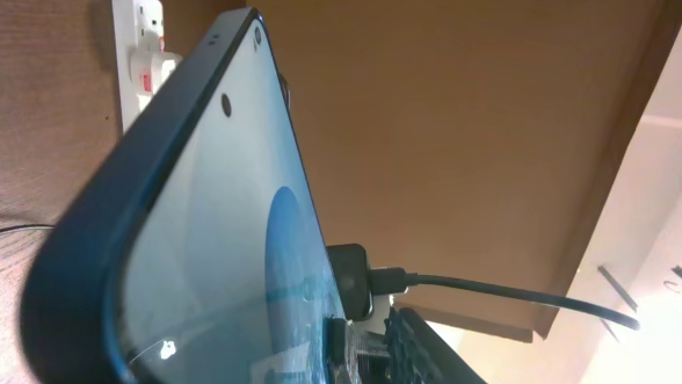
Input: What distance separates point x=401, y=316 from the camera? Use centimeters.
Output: Approx. 8.9 cm.
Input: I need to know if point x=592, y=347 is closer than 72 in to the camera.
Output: No.
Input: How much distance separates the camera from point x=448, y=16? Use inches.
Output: Approx. 27.9 in.
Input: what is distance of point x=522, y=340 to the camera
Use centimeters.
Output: Approx. 94.7 cm.
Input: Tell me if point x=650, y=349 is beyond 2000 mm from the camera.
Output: Yes.
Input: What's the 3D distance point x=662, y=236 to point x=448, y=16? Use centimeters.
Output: Approx. 274.2 cm.
